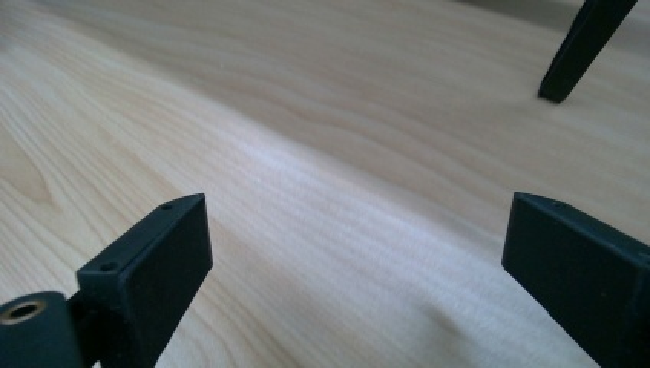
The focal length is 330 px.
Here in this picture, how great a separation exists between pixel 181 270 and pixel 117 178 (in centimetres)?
13.1

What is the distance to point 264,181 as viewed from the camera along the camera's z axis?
17.3cm

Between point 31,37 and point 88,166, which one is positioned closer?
point 88,166

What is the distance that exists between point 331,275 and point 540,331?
0.09m

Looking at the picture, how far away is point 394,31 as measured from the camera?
0.862ft

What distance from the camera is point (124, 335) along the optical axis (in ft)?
0.19

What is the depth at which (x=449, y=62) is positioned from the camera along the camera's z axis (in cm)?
23.6

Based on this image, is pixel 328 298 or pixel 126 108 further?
pixel 126 108

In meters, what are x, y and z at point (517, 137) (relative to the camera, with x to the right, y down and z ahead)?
(0.112, -0.027, 0.192)

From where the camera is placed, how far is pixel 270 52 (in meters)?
0.24

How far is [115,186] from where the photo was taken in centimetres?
17.6

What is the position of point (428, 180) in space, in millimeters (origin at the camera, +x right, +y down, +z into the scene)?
(54, -2, 173)

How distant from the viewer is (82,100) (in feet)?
0.72

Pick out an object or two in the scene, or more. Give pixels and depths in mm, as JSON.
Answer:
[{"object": "black table leg", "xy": [587, 46], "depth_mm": 177}]

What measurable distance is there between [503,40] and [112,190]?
285mm

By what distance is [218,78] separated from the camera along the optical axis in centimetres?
22.6

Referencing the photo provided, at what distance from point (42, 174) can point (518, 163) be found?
0.869ft

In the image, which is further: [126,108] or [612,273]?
[126,108]
